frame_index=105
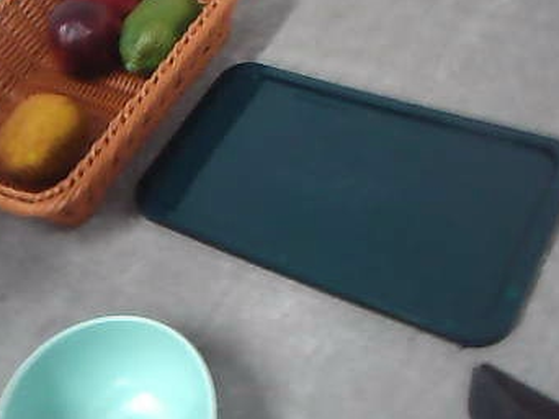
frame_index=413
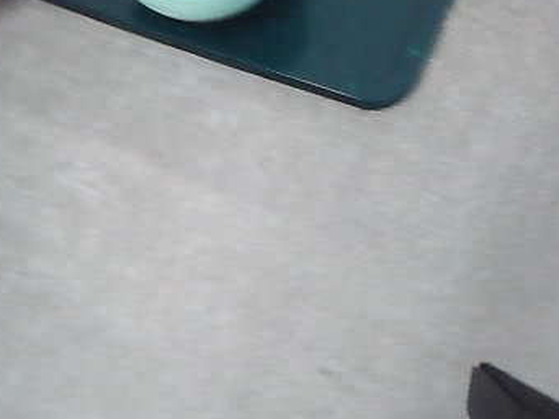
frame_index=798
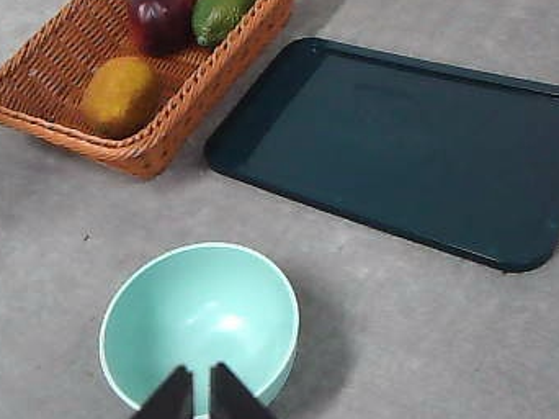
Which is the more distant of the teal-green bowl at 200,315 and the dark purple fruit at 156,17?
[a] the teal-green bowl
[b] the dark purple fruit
[b]
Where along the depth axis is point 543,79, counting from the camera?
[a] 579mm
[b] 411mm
[a]
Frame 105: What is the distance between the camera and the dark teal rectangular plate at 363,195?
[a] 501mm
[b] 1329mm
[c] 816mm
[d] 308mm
[a]
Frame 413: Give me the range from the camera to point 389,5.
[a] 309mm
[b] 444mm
[b]
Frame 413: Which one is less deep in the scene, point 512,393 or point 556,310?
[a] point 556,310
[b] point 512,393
[b]
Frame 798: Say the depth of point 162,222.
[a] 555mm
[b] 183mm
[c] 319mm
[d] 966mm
[a]
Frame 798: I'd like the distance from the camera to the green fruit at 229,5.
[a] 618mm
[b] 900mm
[a]
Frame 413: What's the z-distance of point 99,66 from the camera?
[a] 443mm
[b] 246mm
[a]
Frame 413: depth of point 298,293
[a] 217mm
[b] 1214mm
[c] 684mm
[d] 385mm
[d]
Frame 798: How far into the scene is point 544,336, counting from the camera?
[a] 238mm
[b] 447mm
[b]
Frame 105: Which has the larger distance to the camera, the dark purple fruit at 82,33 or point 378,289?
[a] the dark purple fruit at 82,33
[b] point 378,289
[a]
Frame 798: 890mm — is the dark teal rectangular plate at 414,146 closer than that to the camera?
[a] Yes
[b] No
[a]
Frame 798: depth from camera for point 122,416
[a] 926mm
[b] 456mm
[b]
